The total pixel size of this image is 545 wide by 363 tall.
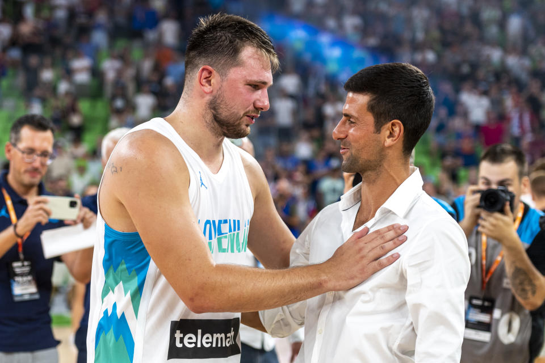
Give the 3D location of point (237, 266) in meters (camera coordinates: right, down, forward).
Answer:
(-0.13, 0.32, 2.24)

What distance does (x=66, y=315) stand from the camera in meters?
8.85

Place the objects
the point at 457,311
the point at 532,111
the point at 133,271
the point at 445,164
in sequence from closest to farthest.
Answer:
the point at 457,311 → the point at 133,271 → the point at 445,164 → the point at 532,111

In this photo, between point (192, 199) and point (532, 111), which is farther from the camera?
point (532, 111)

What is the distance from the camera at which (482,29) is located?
65.7ft

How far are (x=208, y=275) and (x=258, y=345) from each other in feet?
6.49

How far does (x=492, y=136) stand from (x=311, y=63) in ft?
18.3

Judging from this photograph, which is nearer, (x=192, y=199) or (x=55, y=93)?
(x=192, y=199)

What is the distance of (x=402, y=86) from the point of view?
91.9 inches

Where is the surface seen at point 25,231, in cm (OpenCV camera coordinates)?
(-151, 30, 363)

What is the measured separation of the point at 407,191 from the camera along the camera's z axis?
230 cm

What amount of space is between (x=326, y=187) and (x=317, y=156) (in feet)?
8.37

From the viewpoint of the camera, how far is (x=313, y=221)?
8.73 feet

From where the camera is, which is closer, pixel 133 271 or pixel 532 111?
pixel 133 271

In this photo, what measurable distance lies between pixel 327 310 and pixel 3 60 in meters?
14.8

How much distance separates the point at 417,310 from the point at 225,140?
48.0 inches

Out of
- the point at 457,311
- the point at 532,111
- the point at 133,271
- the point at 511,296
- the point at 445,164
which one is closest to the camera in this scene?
the point at 457,311

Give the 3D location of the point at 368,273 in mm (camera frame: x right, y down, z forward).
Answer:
(350, 334, 2160)

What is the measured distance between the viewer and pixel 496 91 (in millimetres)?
16453

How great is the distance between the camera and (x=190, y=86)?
2539 millimetres

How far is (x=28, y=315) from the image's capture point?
3830 mm

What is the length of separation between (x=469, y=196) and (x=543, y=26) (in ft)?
61.0

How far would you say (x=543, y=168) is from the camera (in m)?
5.10
